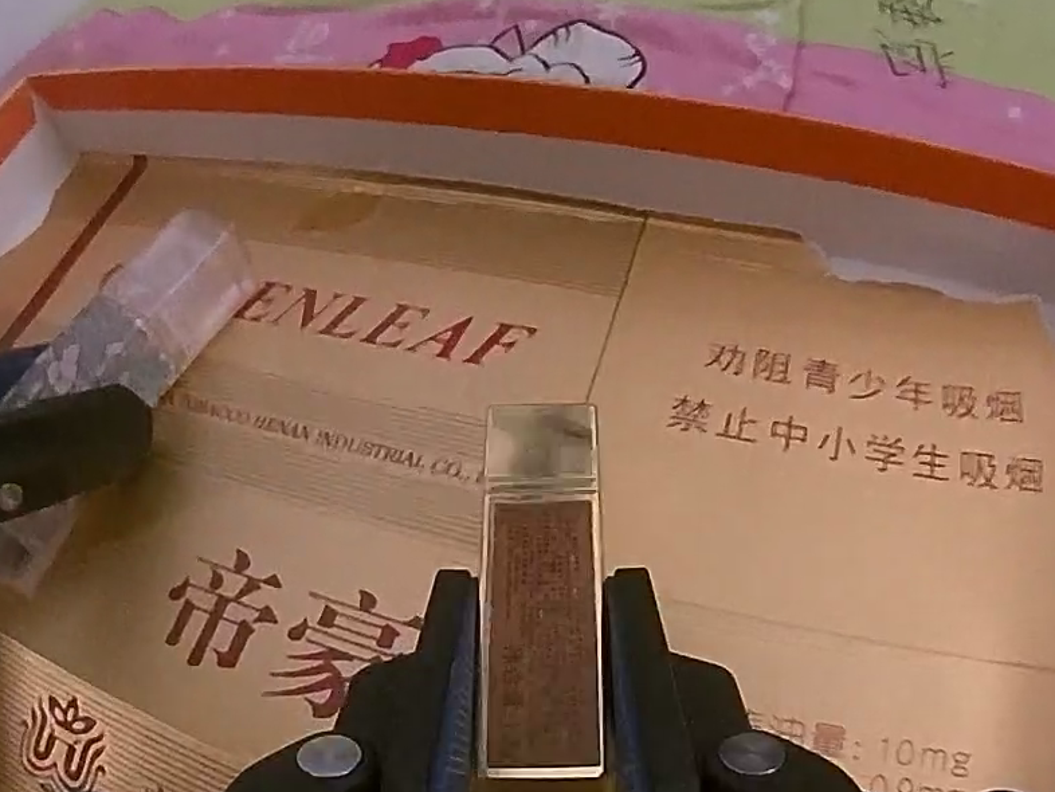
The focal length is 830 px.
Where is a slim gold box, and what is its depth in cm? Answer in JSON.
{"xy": [541, 591], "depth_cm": 11.2}
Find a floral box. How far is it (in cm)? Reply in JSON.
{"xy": [149, 302], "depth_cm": 15.4}
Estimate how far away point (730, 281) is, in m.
0.167
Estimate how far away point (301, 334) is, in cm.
16.9
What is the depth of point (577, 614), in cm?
10.9
